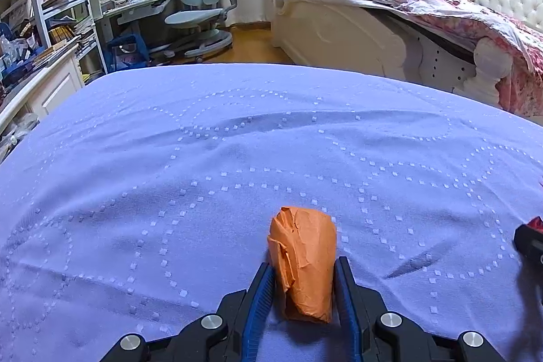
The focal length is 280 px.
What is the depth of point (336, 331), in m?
0.11
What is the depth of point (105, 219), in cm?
14.5
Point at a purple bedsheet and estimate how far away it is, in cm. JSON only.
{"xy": [254, 151], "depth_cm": 18.8}
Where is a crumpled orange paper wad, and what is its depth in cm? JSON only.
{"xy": [305, 261], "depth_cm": 11.0}
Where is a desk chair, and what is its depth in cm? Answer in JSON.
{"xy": [191, 17], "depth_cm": 154.7}
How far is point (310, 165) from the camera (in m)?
0.18
